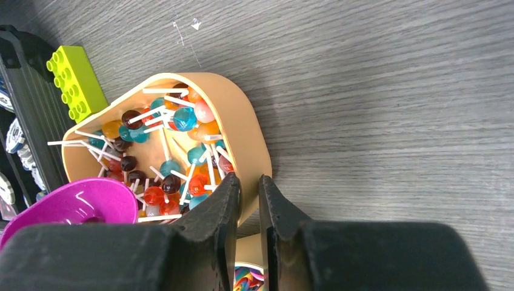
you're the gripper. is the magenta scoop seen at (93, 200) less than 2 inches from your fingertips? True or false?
false

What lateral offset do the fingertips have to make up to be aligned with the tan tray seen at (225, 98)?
0.5 inches left

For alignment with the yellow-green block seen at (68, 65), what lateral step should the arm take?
6.3 inches left

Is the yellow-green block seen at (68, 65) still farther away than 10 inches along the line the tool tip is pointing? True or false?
false

